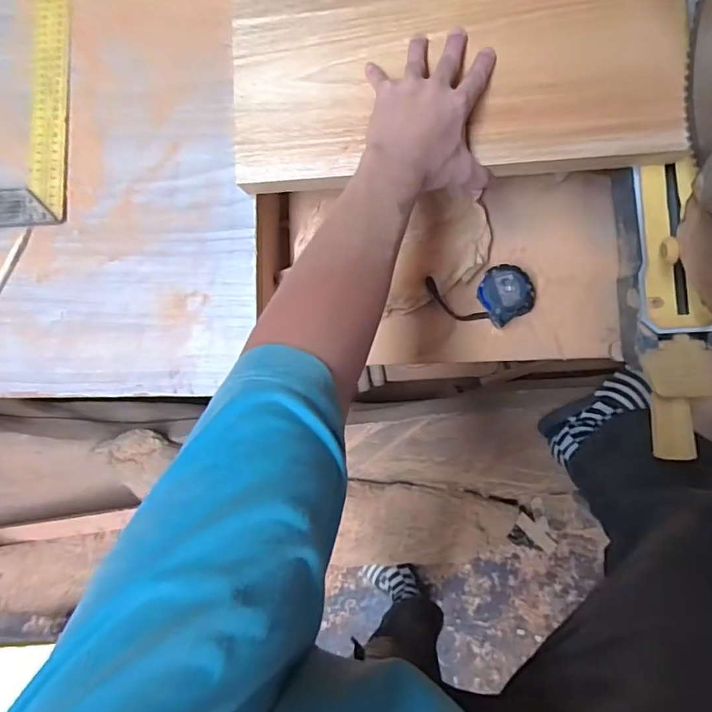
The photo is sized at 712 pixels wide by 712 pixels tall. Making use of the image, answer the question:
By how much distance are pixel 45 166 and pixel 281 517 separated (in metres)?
0.529

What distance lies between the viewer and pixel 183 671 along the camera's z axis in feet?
0.606

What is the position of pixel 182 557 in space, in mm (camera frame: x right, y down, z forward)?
(-69, 80, 211)

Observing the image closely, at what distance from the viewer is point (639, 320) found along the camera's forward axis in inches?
19.04

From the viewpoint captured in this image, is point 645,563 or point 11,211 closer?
point 645,563

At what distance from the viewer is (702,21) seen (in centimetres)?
39.9

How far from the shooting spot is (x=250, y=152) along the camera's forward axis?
19.21 inches

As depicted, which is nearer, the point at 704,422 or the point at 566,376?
the point at 704,422

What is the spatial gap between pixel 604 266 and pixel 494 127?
210 millimetres

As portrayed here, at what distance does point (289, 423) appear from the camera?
0.831 feet

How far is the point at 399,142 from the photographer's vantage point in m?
0.402

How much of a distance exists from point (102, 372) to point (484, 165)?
1.479 ft

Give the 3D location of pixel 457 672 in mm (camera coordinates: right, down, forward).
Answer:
(267, 820, 1365)

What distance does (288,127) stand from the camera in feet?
1.613

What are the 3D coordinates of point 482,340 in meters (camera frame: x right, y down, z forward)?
(0.150, -0.020, 0.591)

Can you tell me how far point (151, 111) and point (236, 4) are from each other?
144 mm

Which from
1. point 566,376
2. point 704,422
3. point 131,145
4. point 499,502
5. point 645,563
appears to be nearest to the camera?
point 645,563

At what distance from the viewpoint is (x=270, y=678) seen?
0.685 feet

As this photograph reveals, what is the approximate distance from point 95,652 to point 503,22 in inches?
22.33

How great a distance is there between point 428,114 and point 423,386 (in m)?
1.049

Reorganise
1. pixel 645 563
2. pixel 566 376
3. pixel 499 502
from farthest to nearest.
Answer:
pixel 499 502
pixel 566 376
pixel 645 563

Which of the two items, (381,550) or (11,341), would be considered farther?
(381,550)

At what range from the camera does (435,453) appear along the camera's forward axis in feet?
3.510
